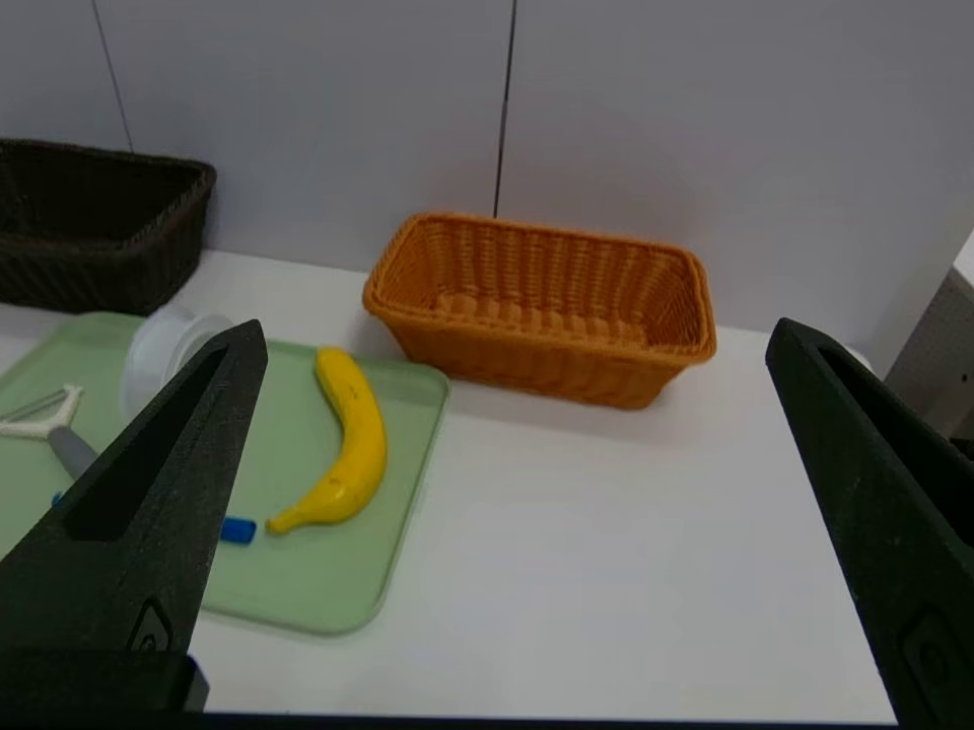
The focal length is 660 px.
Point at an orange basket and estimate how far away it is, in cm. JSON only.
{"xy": [545, 310], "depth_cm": 69.3}
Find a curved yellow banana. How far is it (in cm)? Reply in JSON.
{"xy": [342, 493], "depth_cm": 45.4}
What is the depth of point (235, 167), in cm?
70.2
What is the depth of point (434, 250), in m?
0.690
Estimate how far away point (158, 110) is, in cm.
67.8
